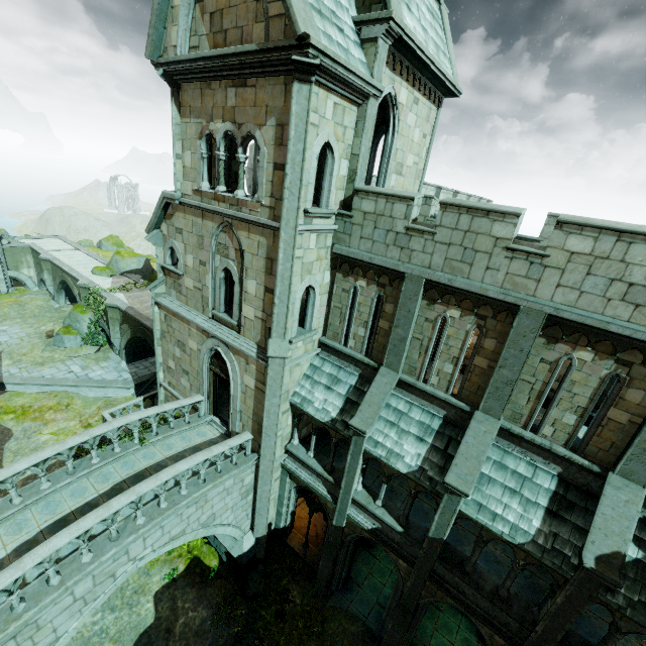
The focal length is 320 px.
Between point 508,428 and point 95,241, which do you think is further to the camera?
point 95,241

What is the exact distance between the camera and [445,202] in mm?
8758

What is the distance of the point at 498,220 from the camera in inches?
322

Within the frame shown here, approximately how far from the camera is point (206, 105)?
33.5 ft

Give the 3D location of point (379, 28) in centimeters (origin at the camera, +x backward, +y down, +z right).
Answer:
(-904, -823, 157)

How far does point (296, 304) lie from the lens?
10906mm

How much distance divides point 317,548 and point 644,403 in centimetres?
1463

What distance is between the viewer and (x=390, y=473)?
1092 centimetres

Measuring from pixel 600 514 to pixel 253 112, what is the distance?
44.8ft

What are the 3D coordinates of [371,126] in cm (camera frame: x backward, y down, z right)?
(-1027, -624, 156)

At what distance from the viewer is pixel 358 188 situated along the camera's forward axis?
10.2 metres

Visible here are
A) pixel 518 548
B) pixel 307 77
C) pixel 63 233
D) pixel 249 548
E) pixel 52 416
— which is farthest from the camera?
pixel 63 233

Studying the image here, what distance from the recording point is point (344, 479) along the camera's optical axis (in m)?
11.8

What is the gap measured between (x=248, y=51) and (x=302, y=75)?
1.72 m

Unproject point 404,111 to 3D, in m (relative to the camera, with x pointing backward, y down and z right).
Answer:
(-12.16, -7.96, 3.06)

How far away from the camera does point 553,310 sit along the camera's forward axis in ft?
25.8

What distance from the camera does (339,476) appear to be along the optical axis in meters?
12.5

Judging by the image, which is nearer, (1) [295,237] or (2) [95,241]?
(1) [295,237]

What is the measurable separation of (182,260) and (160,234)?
5.43 ft

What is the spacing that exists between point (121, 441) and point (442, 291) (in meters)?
12.4

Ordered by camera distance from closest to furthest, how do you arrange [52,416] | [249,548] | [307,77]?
[307,77], [249,548], [52,416]

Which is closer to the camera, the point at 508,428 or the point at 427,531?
the point at 508,428

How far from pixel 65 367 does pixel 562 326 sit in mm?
30019
